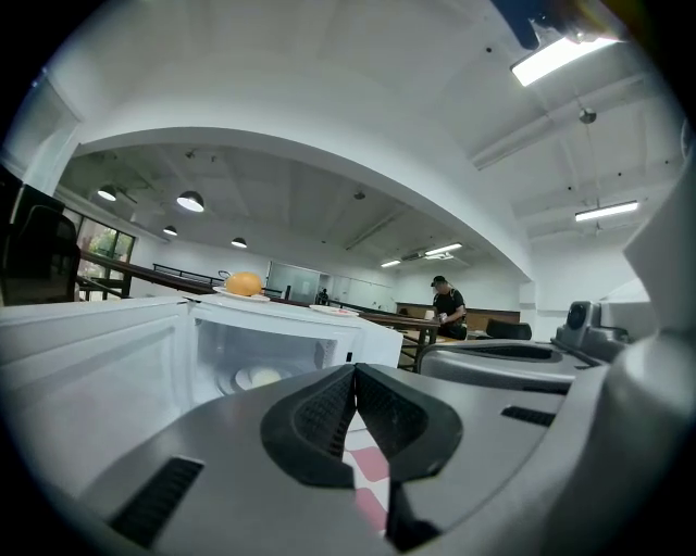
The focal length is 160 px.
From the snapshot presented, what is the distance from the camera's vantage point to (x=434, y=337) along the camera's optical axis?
1.42 metres

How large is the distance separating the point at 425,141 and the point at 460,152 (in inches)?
30.83

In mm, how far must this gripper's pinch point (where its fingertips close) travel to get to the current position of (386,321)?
1144

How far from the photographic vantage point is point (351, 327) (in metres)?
0.34

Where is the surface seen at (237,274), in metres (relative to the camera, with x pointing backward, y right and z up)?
(-0.370, -0.283, 0.020)

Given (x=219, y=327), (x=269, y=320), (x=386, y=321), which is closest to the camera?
(x=269, y=320)

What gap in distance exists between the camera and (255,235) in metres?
4.64

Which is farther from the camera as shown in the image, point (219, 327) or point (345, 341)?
point (219, 327)

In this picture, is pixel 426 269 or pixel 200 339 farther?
pixel 426 269

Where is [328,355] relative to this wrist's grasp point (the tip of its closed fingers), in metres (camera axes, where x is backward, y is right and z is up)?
(-0.243, -0.054, -0.114)

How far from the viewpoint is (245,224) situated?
179.24 inches

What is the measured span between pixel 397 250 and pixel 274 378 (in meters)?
5.54

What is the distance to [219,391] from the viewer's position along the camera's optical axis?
0.26 m

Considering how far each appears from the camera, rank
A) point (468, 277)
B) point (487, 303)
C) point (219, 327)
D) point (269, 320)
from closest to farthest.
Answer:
1. point (269, 320)
2. point (219, 327)
3. point (487, 303)
4. point (468, 277)

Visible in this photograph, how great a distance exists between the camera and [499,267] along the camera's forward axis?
11.835 ft

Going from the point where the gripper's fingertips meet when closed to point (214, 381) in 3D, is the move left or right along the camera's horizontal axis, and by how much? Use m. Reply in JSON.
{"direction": "left", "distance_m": 0.325}

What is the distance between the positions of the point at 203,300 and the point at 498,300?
5400 mm

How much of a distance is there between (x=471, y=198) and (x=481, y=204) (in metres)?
0.27

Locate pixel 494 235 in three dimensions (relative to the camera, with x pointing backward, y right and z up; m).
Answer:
(-1.922, 2.150, 0.702)

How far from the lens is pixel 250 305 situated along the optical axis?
0.990 ft

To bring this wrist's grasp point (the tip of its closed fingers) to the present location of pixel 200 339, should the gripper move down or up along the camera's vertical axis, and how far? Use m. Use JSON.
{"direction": "down", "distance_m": 0.079}

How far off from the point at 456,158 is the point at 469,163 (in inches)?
13.83

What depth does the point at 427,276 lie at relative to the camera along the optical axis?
5405 mm

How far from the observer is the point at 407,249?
5.27 metres

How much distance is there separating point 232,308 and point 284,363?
1.117 feet

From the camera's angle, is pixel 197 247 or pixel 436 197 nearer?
pixel 436 197

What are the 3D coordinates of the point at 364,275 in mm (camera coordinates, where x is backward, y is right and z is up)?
(-5674, 543, 241)
